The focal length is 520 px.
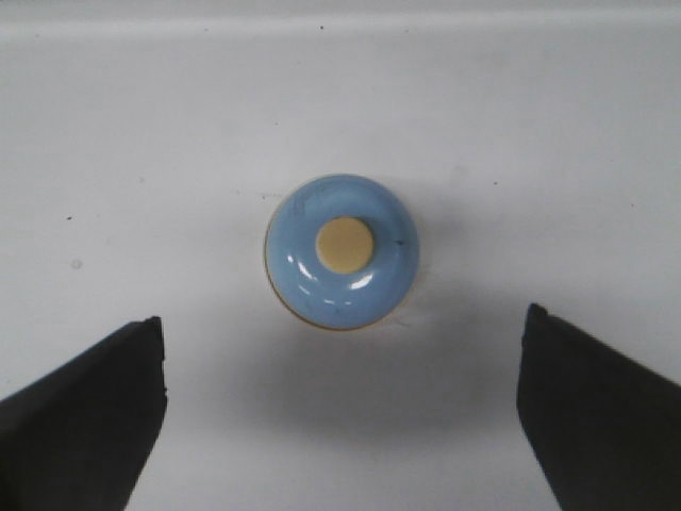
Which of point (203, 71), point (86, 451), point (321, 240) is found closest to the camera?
point (86, 451)

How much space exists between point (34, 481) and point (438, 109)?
0.669 ft

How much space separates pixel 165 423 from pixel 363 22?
0.631 feet

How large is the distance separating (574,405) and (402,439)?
0.14 metres

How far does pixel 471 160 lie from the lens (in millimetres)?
230

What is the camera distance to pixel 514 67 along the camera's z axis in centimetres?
23.5

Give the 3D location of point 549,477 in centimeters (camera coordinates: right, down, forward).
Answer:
(3.6, 4.2, 9.1)

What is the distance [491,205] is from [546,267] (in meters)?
0.04

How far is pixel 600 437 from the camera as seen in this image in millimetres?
79

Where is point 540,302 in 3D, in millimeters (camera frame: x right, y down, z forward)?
(85, 30, 224)

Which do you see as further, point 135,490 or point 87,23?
point 87,23

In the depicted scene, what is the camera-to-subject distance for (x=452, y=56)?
0.773 ft

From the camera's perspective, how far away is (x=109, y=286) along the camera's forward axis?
8.68 inches

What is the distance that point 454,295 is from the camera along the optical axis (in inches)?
8.80

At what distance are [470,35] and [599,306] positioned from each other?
0.13 meters

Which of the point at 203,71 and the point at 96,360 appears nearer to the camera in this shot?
the point at 96,360

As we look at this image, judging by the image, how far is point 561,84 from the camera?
235mm

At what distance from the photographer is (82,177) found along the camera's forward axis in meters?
0.23

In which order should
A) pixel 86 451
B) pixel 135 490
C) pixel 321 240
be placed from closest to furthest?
pixel 86 451, pixel 321 240, pixel 135 490

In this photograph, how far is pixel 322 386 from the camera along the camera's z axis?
0.22m

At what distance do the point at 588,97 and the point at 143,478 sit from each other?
0.25 metres

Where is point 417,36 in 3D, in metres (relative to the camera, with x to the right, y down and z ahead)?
(0.034, -0.088, 0.236)

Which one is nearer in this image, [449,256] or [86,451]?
[86,451]
